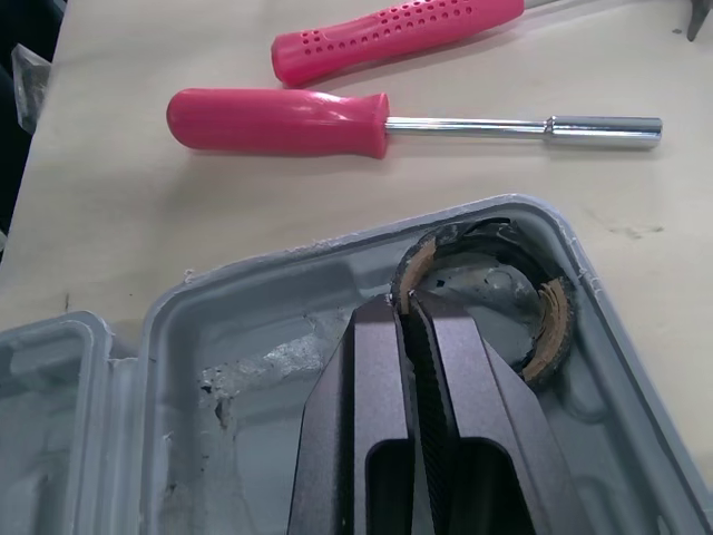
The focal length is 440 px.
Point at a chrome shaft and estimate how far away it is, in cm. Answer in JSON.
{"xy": [625, 133], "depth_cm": 14.9}
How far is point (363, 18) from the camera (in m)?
0.19
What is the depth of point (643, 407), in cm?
9.7
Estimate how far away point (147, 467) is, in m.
0.11
